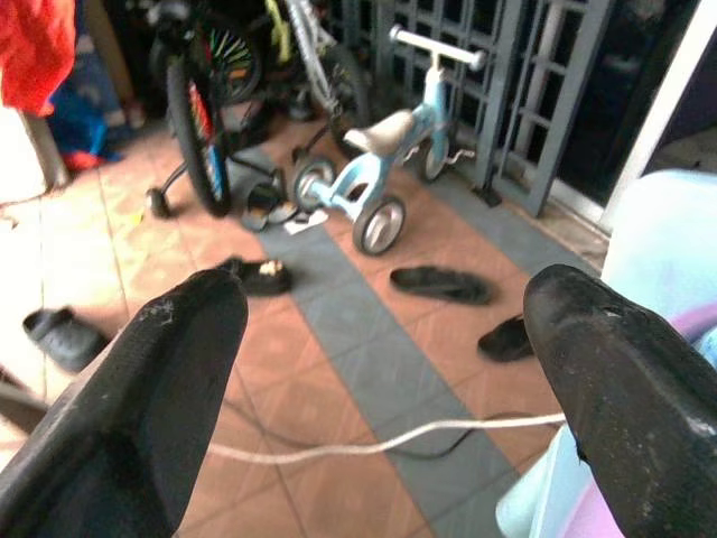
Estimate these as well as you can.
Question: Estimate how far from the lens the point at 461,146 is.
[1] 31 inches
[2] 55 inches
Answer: [2]

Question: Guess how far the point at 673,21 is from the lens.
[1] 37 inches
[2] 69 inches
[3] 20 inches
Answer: [1]

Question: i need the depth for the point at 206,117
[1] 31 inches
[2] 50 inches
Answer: [2]

